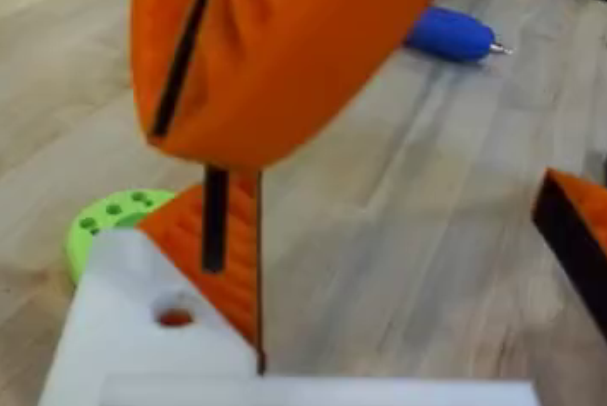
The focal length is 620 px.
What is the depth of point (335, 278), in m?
0.389
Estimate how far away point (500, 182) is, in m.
0.489
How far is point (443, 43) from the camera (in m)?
0.634
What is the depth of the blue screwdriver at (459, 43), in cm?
59.4
